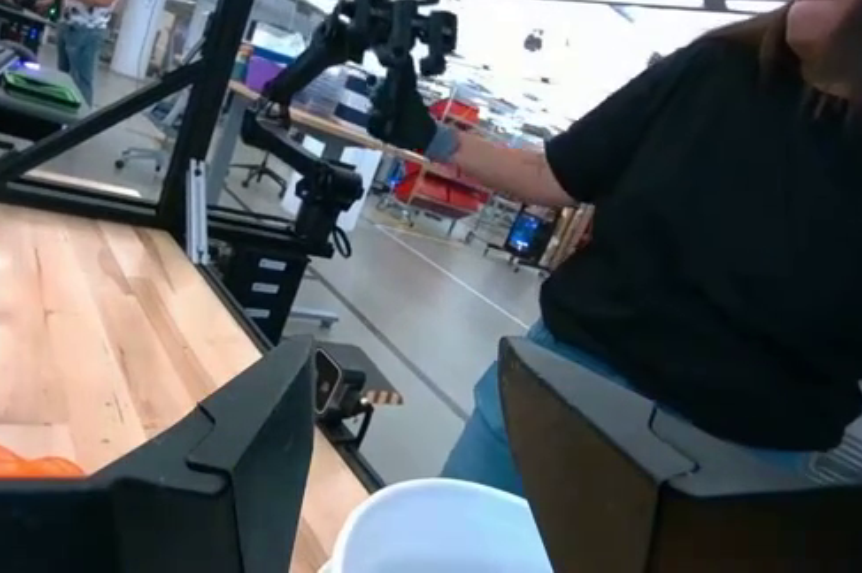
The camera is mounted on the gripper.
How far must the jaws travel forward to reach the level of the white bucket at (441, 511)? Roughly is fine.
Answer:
About 4 in along the axis.
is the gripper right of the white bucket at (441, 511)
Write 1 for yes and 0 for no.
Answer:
0
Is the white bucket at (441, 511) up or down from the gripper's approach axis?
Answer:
The gripper should go down.
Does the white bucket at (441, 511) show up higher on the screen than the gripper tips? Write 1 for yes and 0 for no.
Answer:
0.
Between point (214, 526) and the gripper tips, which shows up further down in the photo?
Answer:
Point (214, 526) is further down in the photo.
